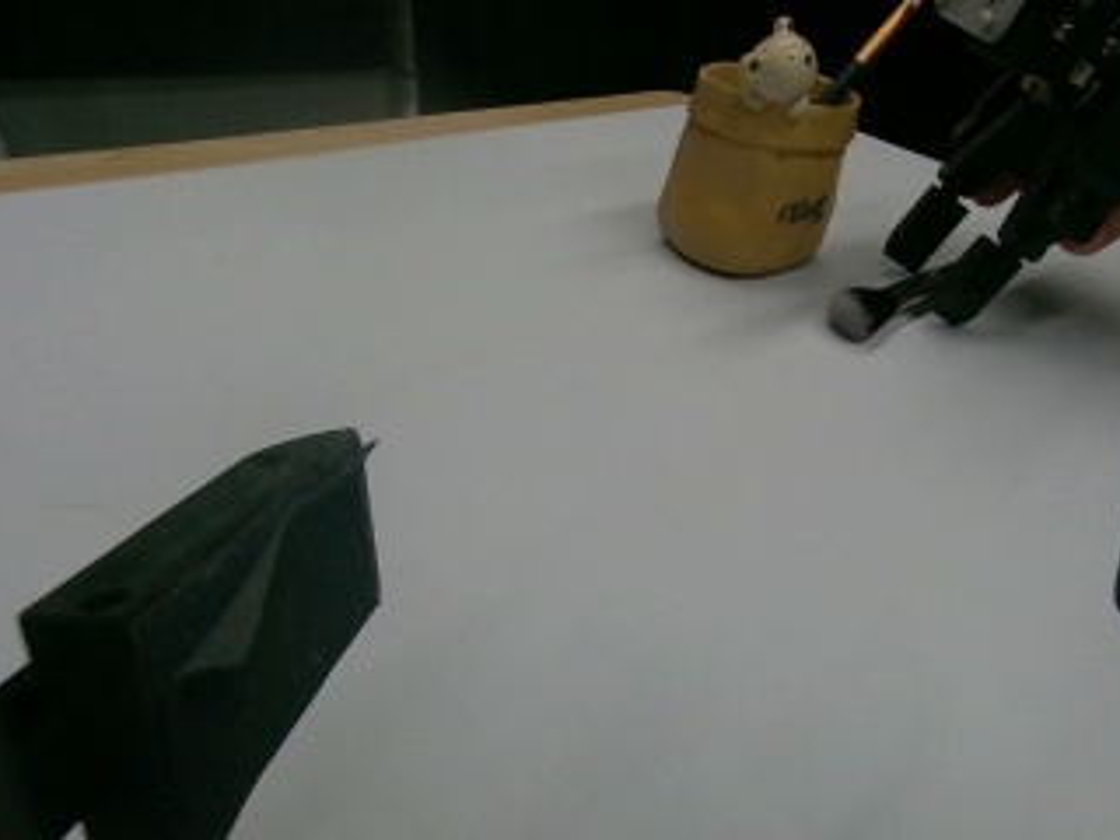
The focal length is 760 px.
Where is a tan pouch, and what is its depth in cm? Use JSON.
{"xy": [747, 197], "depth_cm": 32.8}
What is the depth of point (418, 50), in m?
1.69
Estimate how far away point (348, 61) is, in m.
1.59
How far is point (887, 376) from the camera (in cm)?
30.2
